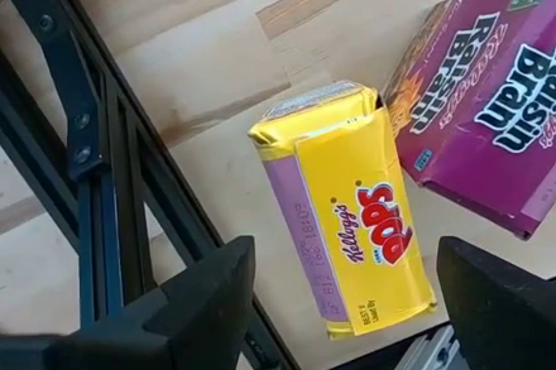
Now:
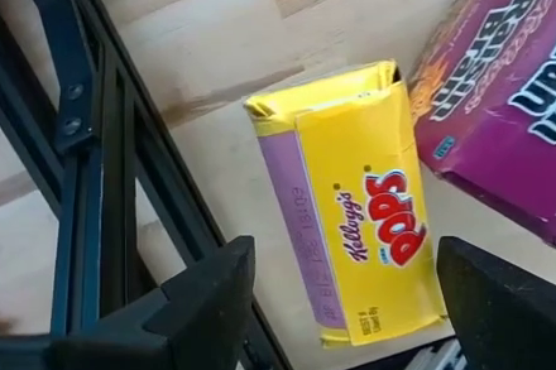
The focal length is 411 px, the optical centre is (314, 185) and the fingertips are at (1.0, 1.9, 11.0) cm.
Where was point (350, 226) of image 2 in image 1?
[347, 233]
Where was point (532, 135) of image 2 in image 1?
[496, 146]
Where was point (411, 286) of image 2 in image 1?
[402, 280]
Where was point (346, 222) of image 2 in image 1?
[343, 229]
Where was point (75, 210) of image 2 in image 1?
[93, 232]
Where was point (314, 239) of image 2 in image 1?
[316, 246]
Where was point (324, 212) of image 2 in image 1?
[324, 223]
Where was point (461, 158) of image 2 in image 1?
[439, 169]
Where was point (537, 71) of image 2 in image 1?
[496, 93]
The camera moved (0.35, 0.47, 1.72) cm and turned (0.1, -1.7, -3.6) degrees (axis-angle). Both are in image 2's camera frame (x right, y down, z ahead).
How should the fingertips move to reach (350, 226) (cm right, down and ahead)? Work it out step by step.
Same point in image 1: (347, 233)
Lens distortion: small
Corrected for the turn = (347, 233) rotated by (-0.1, 1.7, 3.6) degrees = (356, 236)
Disparity in y = 236 - 226 = 10 px
Pixels from centre = 236 - 185 = 51 px
Depth = (focal length · move down - pixels from centre · move ahead) / disparity = (411 · 0.47 - 51 · 1.72) / 10 = (193.17 - 87.72) / 10 = 105.45 / 10 = 10.5 cm
Right of the camera = (x - centre x) · depth / focal length = (350 - 314) · 10.5 / 411 = 0.9 cm
Down from the camera = (y - centre y) · depth / focal length = (226 - 185) · 10.5 / 411 = 1.0 cm
From the fingertips = (right, down, depth) - fingertips = (0.9, 1.0, 10.5) - (1.0, 1.9, 11.0) = (-0.1, -0.9, -0.5) cm
Between the fingers? yes
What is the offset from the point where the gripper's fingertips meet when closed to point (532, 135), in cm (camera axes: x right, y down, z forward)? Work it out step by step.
Same point in image 1: (496, 146)
Lens distortion: small
Corrected for the turn = (496, 146) rotated by (-0.1, 1.7, 3.6) degrees = (513, 158)
Disparity in y = 158 - 135 = 23 px
Pixels from centre = 158 - 185 = -27 px
Depth = (focal length · move down - pixels from centre · move ahead) / disparity = (411 · 0.47 - (-27) · 1.72) / 23 = (193.17 - (-46.44)) / 23 = 239.61 / 23 = 10.4 cm
Right of the camera = (x - centre x) · depth / focal length = (532 - 314) · 10.4 / 411 = 5.5 cm
Down from the camera = (y - centre y) · depth / focal length = (135 - 185) · 10.4 / 411 = -1.3 cm
From the fingertips = (right, down, depth) - fingertips = (5.5, -1.3, 10.4) - (1.0, 1.9, 11.0) = (4.5, -3.2, -0.6) cm
Between the fingers? no
